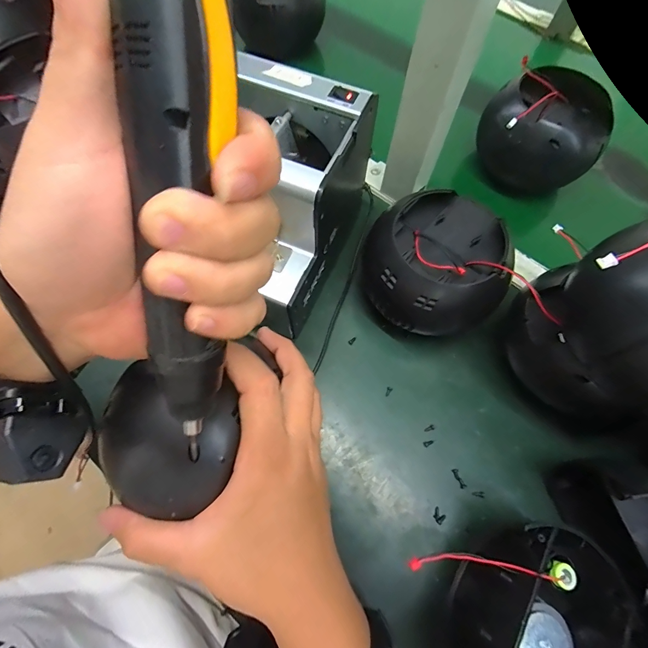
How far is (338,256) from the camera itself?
376mm

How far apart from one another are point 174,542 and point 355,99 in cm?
31.4

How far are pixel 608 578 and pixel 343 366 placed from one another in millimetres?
235

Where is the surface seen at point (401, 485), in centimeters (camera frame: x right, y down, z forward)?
(6.7, 13.9, 29.7)

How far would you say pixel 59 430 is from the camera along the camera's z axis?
165 mm

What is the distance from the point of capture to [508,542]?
0.785 ft

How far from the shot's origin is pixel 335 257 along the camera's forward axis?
14.67 inches

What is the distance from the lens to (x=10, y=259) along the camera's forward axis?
4.50 inches

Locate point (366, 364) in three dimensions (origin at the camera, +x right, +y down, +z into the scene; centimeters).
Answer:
(4.2, 3.9, 33.7)

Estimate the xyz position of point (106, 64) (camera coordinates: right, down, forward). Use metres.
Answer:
(-0.066, -0.079, 0.106)

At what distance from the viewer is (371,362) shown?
1.107ft

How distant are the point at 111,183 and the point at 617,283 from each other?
0.263 m

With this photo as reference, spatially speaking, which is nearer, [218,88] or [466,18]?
[218,88]

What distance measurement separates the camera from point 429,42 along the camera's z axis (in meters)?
0.255

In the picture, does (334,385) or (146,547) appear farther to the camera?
(334,385)

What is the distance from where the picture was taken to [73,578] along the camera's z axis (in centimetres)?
26.2

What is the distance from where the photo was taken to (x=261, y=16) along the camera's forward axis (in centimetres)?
44.4

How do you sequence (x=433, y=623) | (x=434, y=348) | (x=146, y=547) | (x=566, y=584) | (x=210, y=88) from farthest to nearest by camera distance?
(x=434, y=348) > (x=433, y=623) > (x=566, y=584) > (x=146, y=547) > (x=210, y=88)

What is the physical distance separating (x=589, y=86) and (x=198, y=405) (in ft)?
1.566

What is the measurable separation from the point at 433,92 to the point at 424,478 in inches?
12.78

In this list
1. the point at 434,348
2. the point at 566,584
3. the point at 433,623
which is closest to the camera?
the point at 566,584

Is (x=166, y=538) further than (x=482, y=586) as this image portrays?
No

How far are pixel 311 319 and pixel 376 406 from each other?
10.5cm
